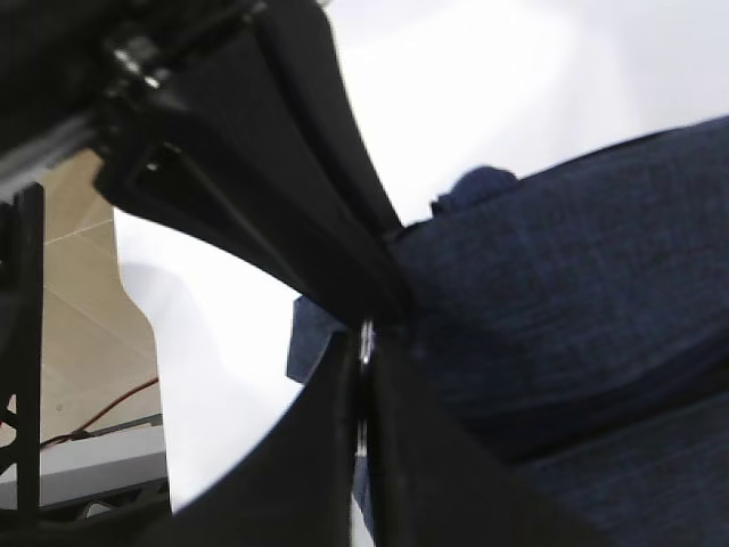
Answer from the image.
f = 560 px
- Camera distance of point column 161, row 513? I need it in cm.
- Looks like 71.9 centimetres.
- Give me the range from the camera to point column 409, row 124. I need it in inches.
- About 17.6 inches.
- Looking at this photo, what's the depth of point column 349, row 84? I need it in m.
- I'd say 0.476 metres.
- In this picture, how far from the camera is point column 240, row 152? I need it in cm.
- The depth is 10.8 centimetres.
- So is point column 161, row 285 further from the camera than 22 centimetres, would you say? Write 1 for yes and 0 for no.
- 1
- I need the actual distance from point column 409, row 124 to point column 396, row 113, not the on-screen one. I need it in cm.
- roughly 1.6 centimetres
